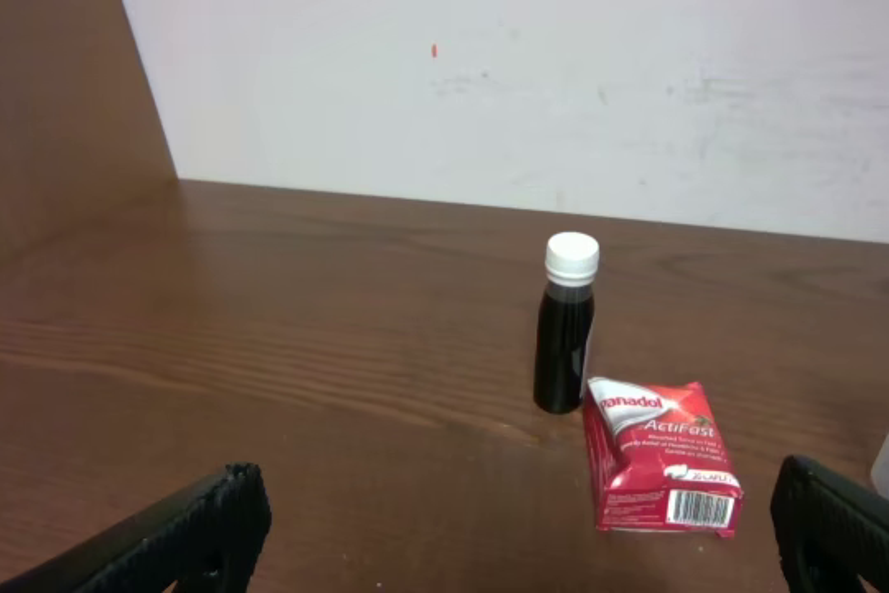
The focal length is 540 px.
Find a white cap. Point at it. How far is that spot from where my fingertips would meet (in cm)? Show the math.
Where the fingertips would meet: pixel (502, 487), depth ≈ 9.5 cm
White cap: pixel (572, 261), depth ≈ 29.6 cm
Forward = object depth − fingertip depth = 29.6 − 9.5 = 20.1 cm
Right of the fingertips ≈ 3.6 cm
Down from the fingertips ≈ -5.4 cm
Total distance = √(forward² + right² + down²) = √(20.1² + 3.6² + (-5.4)²) = 21.1 cm
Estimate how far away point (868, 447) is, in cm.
32.6
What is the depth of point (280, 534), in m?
0.269
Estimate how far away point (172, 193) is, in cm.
66.2
